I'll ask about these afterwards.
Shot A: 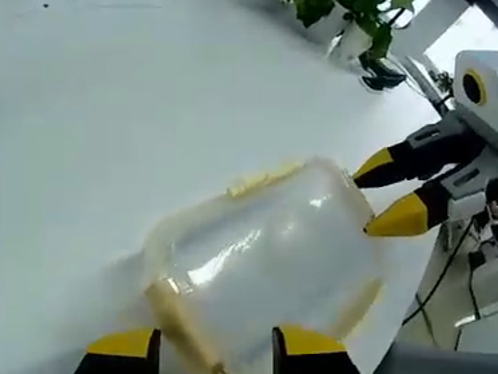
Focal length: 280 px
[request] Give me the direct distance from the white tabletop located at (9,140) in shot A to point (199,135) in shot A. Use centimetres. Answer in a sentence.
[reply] Going straight from the white tabletop located at (9,140) in shot A to point (199,135) in shot A covers 17.7 cm.
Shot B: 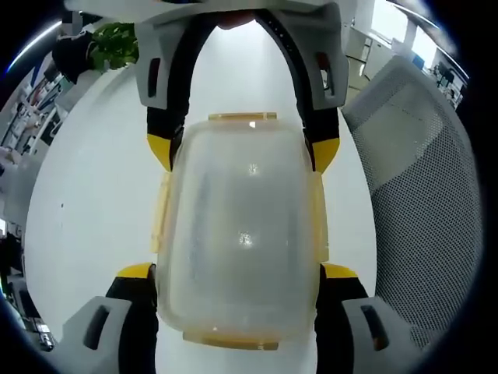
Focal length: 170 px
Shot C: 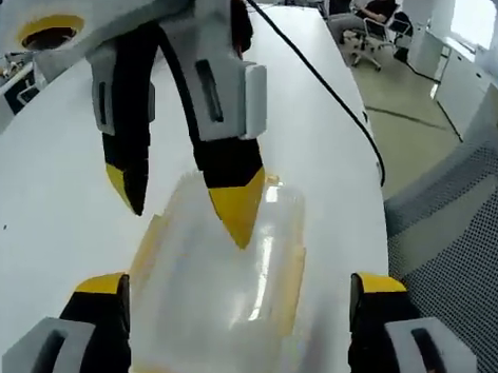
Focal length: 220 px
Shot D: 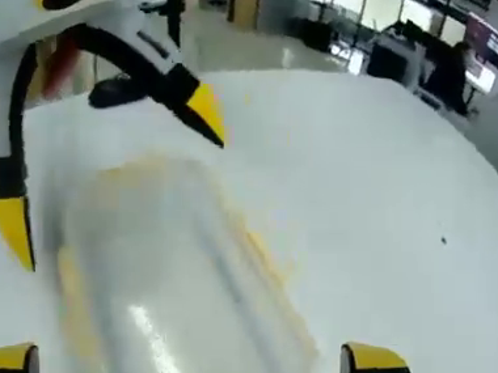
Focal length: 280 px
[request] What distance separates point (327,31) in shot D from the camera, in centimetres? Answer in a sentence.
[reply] Along the camera's viewing axis, point (327,31) in shot D is 418.5 cm out.
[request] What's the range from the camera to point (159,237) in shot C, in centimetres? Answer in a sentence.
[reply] From where the picture was taken, point (159,237) in shot C is about 23.9 cm away.
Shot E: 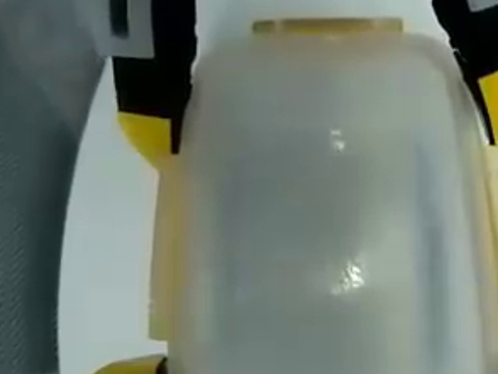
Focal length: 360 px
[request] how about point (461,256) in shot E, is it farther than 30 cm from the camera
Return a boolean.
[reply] False
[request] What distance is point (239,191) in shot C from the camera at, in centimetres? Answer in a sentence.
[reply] Point (239,191) in shot C appears at a camera distance of 10.1 cm.
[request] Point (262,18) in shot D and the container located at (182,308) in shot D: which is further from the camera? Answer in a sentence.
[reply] Between point (262,18) in shot D and the container located at (182,308) in shot D, the greater distance from the camera belongs to point (262,18) in shot D.
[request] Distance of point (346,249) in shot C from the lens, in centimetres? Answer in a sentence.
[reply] Point (346,249) in shot C lies at roughly 22.2 cm from the camera.
